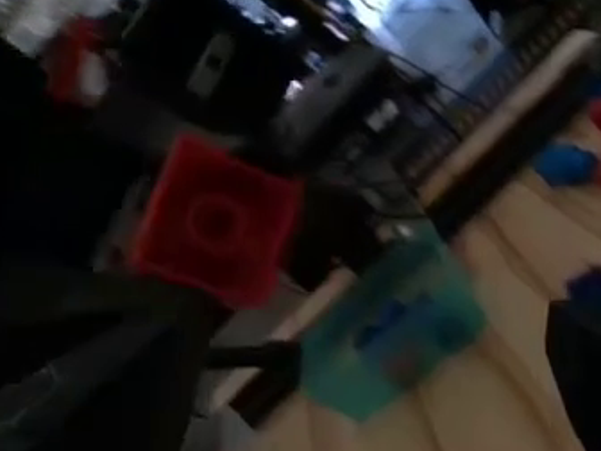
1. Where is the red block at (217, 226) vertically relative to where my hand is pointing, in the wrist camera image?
Up by 7 mm
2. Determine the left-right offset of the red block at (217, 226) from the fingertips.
Left by 36 mm
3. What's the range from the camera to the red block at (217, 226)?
133 mm
